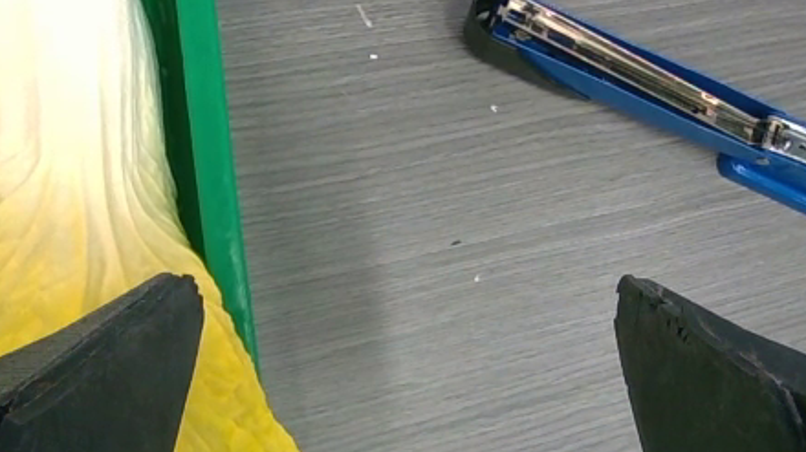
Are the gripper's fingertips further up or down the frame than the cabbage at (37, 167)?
down

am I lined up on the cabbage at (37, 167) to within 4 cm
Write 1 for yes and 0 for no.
0

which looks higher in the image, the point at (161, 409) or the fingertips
the fingertips

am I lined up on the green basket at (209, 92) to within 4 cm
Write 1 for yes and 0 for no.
0

